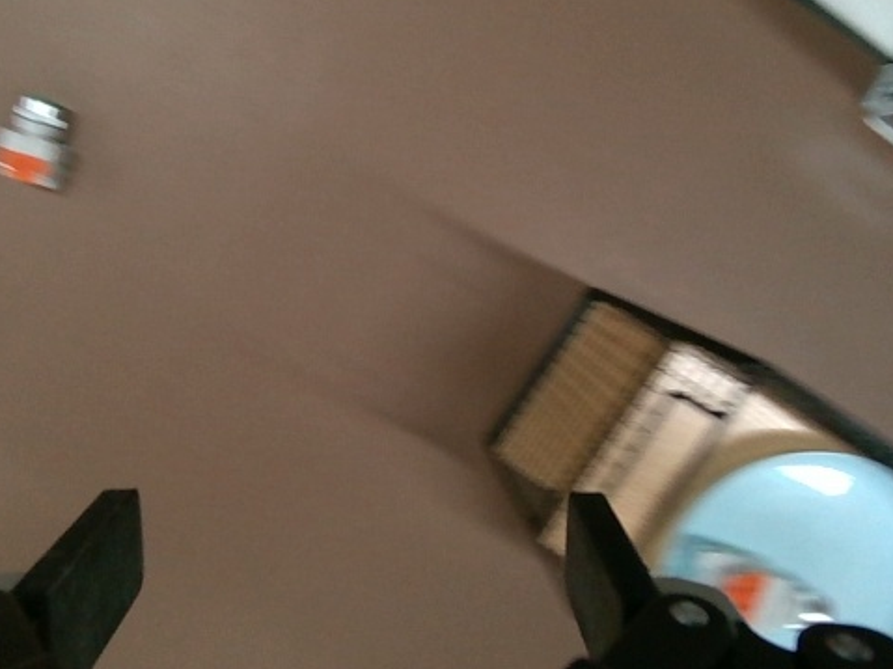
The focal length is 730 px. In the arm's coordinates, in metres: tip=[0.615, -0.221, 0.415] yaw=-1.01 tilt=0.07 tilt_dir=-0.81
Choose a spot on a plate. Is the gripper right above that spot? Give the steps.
Plate: at (860, 520)
Spot straight below the gripper: (350, 299)
Error right in the image ≈ 0.305 m
Error up in the image ≈ -0.122 m
Image right, in the arm's axes = (cos(yaw), sin(yaw)) = (cos(-1.01), sin(-1.01)) = (0.532, -0.847)
Image up, in the arm's axes = (-sin(yaw), cos(yaw)) = (0.847, 0.532)
Move = error right * image right + error up * image up = 0.305 * (0.532, -0.847) + (-0.122) * (0.847, 0.532) = (0.059, -0.323) m
New position = tip + move = (0.615, -0.221) + (0.059, -0.323) = (0.674, -0.544) m
Length of the move = sqrt(0.059^2 + (-0.323)^2) = 0.328 m
Lined up (within 0.02 m)? 0.328 >= 0.02, so no
